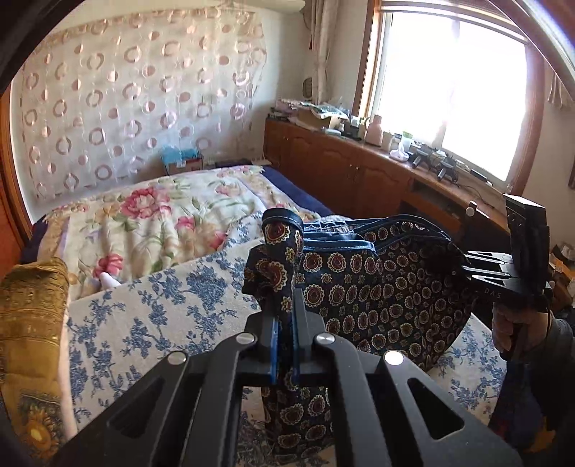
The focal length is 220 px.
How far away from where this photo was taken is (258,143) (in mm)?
2064

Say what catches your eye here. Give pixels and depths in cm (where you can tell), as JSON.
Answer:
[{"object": "wood cabinet", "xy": [341, 169], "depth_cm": 147.2}, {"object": "dark blue cloth", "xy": [381, 298]}, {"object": "gold pillow", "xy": [29, 323]}, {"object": "bright window", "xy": [453, 93]}]

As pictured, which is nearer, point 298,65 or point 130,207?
point 130,207

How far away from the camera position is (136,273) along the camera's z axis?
22.53 inches

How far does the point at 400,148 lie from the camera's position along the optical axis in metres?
1.237

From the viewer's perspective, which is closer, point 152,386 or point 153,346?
point 152,386

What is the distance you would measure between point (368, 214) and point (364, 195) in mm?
130

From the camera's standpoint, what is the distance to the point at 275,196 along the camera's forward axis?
1.094 meters

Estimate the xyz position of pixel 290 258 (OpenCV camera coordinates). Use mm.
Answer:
(2, 9, 104)

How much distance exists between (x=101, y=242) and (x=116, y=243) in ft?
0.275

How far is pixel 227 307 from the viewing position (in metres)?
0.257

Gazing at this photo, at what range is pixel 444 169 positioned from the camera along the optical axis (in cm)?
102.0

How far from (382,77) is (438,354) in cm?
203.2

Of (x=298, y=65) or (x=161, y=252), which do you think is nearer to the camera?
(x=161, y=252)

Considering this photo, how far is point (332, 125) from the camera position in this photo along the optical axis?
1529 millimetres

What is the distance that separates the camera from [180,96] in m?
1.370

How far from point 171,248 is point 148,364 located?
1.870ft

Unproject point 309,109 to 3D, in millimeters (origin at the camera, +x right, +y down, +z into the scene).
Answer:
(186, -1014, 1516)
